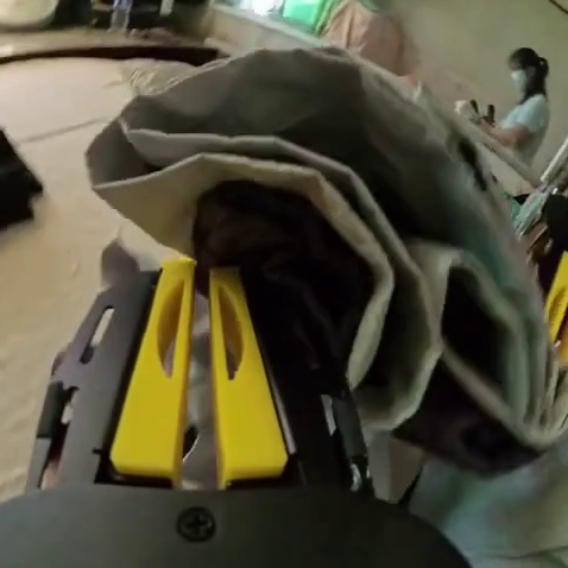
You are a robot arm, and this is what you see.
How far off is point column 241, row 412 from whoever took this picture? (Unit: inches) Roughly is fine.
I'd estimate 3 in.

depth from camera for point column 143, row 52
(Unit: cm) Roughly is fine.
I'd say 105 cm.

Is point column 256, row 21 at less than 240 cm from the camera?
yep

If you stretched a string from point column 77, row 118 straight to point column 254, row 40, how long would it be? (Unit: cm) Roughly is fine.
Just about 120 cm.

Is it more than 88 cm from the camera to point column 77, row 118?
nope

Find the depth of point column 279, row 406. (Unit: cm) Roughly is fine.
Around 8 cm.

